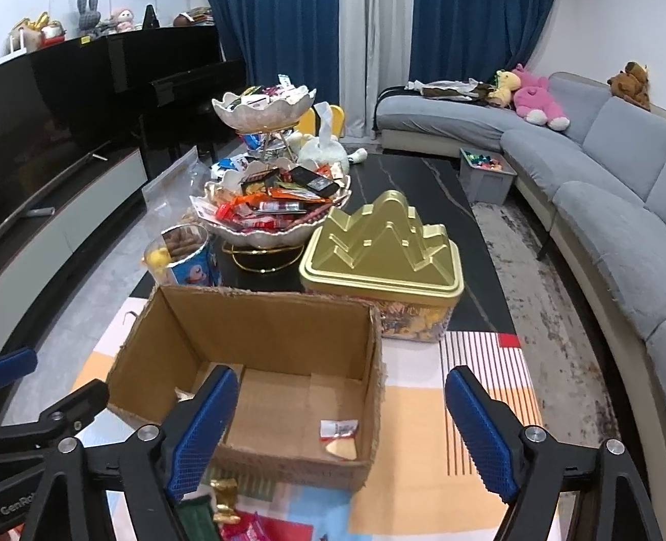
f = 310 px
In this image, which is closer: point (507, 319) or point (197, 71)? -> Point (507, 319)
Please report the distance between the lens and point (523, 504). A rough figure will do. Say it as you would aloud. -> Five centimetres
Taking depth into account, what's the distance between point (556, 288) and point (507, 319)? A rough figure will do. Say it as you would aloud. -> Eighty-six centimetres
